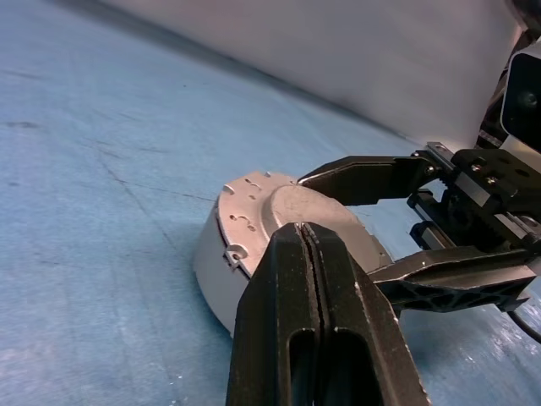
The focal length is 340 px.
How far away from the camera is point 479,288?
111 mm

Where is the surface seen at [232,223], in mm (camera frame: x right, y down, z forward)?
(-13, 6, 123)

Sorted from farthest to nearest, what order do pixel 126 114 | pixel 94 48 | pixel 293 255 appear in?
pixel 94 48, pixel 126 114, pixel 293 255

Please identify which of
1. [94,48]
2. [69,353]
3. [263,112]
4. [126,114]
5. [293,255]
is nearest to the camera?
[293,255]

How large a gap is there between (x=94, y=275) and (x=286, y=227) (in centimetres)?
8.1

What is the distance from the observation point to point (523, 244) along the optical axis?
122 mm

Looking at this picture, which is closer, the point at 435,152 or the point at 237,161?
the point at 435,152

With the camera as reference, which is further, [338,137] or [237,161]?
[338,137]

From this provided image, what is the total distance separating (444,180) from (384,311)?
0.387 ft

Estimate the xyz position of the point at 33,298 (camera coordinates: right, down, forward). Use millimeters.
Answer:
(-78, 30, 110)

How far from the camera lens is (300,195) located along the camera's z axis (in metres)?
0.147

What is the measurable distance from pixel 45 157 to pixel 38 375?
0.370 ft

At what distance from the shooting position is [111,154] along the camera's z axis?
195mm

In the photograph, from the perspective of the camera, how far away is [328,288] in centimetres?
6.7

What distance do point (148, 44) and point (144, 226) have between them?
1.163 ft

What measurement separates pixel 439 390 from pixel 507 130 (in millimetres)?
129

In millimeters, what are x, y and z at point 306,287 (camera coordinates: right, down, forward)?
(8, 16, 67)

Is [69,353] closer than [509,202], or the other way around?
[69,353]

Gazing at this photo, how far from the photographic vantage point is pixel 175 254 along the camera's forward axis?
6.10 inches

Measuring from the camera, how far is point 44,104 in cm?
20.4

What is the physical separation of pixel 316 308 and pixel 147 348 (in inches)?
3.04

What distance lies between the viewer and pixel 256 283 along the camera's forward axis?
0.071 m

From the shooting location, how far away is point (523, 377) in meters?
0.208
